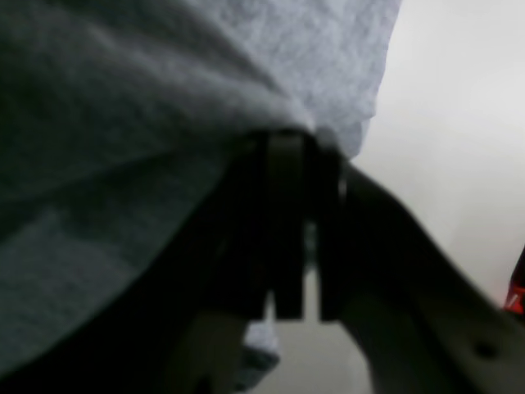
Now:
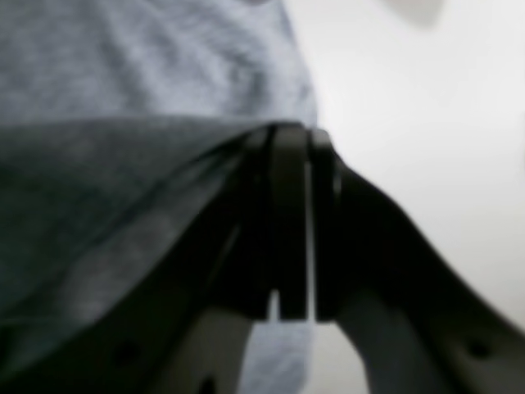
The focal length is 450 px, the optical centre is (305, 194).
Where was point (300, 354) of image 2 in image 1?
[358, 128]
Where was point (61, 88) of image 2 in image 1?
out of view
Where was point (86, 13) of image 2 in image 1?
out of view
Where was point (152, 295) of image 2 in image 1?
on the gripper
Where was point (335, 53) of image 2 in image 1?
out of view
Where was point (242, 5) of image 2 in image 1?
out of view
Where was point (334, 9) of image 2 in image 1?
out of view
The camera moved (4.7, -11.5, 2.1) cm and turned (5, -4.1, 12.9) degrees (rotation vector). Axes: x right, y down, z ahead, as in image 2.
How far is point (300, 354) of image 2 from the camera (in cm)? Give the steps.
Match in image 1: (358, 128)
Lens distortion: small
Corrected for the turn = (358, 128) rotated by (-5, 4.1, -12.9) degrees = (378, 153)
Shift in y = 153 − 354 = -201 px
Pixels from centre = 153 − 194 = -41 px
Depth = (focal length × move down − pixels from centre × move ahead) ÷ shift = (450 × (-11.5) − (-41) × 2.1) ÷ (-201) = (-5175 − (-86.1)) ÷ (-201) = -5088.9 ÷ (-201) = 25.3 cm
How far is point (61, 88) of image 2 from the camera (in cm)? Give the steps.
Match in image 1: out of view, so can't triangulate
Depth by eye ≈ 18.0 cm
